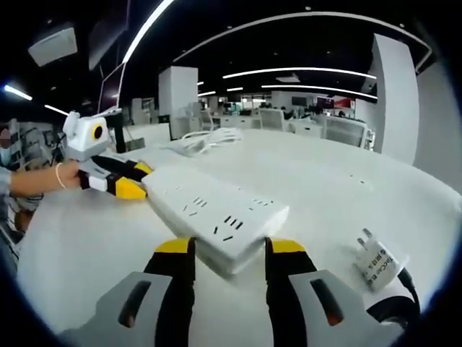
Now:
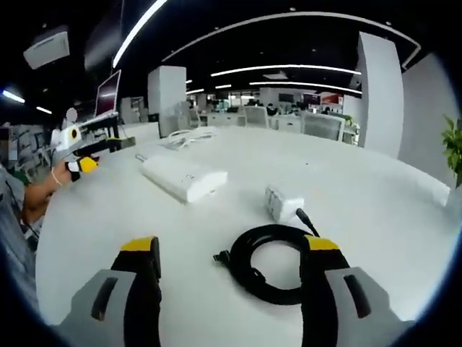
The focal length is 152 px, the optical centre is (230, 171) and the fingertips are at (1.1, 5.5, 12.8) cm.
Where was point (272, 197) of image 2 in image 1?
[382, 259]
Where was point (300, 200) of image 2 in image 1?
[407, 259]
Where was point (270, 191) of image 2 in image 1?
[380, 249]
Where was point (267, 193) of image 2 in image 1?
[372, 251]
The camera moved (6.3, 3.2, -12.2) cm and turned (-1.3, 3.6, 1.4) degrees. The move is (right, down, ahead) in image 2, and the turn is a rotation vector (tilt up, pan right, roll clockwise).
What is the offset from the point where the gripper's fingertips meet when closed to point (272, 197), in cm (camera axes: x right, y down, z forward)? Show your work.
Same point in image 1: (382, 259)
Lens distortion: too large to triangulate
Estimated depth ≈ 18.7 cm
Right of the camera ≈ 5.4 cm
Down from the camera ≈ 3.3 cm
Offset = (right, down, depth) − fingertips = (5.4, 3.3, 18.7) − (1.1, 5.5, 12.8) = (4.3, -2.2, 5.9) cm
Between the fingers? no
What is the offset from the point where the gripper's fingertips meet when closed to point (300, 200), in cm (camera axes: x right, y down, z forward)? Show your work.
Same point in image 1: (407, 259)
Lens distortion: too large to triangulate
Estimated depth ≈ 16.9 cm
Right of the camera ≈ 8.6 cm
Down from the camera ≈ 3.5 cm
Offset = (right, down, depth) − fingertips = (8.6, 3.5, 16.9) − (1.1, 5.5, 12.8) = (7.5, -2.0, 4.1) cm
Between the fingers? no
